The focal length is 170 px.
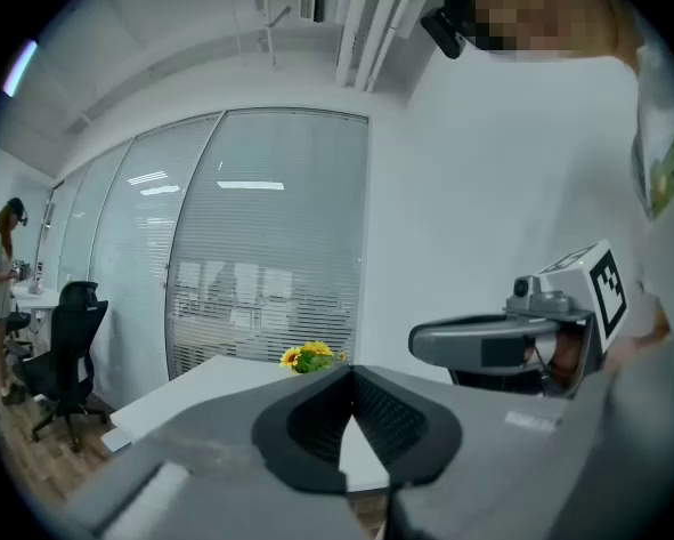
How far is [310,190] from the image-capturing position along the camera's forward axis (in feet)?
2.890

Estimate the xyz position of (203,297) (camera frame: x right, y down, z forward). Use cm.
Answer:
(-69.1, 13.7, 76.3)

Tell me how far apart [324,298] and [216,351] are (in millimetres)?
634

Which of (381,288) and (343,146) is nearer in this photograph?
(381,288)

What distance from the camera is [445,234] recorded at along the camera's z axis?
0.651m

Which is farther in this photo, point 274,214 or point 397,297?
point 274,214

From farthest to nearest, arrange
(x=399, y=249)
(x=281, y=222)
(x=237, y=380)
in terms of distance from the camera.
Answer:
1. (x=281, y=222)
2. (x=399, y=249)
3. (x=237, y=380)

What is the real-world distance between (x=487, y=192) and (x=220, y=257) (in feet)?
4.257

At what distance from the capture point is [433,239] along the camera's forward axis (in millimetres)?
676

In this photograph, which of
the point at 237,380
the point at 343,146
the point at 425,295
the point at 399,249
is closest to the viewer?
the point at 237,380

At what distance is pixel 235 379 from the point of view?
20.75 inches

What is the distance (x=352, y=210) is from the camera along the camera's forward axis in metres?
0.886

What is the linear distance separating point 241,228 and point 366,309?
75.5 centimetres

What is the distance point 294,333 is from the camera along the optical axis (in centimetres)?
78.5

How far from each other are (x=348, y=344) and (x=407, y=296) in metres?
0.369

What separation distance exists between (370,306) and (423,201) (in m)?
0.560

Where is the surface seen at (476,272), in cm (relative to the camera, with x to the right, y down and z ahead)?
(53.9, 0.6, 55.5)

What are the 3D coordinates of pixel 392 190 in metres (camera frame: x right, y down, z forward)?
(0.282, -0.410, 0.810)

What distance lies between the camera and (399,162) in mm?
816

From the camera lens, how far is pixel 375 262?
0.804 m

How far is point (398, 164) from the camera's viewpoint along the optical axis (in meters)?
0.817

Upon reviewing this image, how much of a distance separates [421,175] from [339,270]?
632 millimetres

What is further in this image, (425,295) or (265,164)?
(265,164)
